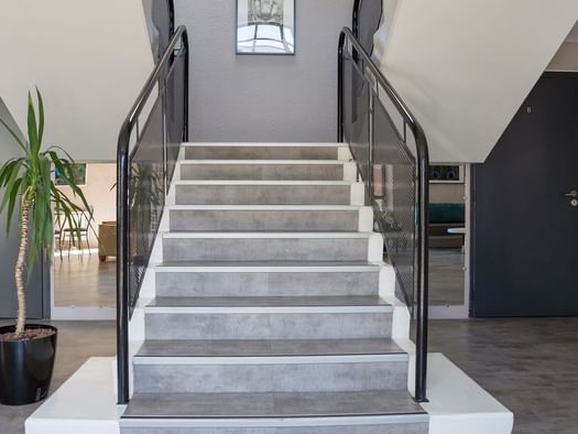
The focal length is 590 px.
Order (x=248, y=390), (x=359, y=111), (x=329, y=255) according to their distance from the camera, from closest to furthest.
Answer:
1. (x=248, y=390)
2. (x=329, y=255)
3. (x=359, y=111)

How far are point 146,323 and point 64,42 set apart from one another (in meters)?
2.16

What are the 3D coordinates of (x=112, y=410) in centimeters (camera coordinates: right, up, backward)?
(-78, -86, -260)

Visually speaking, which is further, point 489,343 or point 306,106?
point 306,106

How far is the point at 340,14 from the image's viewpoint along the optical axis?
5.97m

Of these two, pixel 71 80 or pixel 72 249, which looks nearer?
pixel 71 80

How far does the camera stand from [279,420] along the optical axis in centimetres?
251

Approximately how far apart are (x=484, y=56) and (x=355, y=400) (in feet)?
8.63

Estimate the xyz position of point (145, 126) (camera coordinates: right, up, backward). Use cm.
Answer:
(-81, 51, -332)

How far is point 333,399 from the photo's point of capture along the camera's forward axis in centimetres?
276

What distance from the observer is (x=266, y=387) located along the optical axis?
281 cm

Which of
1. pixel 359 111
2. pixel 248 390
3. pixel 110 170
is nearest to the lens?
pixel 248 390

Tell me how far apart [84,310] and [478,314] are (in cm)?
381

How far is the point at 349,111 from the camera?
16.8 ft

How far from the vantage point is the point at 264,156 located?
4.86 metres

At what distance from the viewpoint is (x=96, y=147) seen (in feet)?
16.2

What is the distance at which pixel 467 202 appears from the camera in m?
5.92

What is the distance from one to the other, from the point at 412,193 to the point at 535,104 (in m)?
3.62

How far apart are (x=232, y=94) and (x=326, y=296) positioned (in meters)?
3.11

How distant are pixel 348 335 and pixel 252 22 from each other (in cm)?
383

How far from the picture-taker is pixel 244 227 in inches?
155

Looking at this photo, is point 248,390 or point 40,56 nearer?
point 248,390

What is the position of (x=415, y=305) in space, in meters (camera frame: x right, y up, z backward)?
(0.59, -0.42, -2.83)
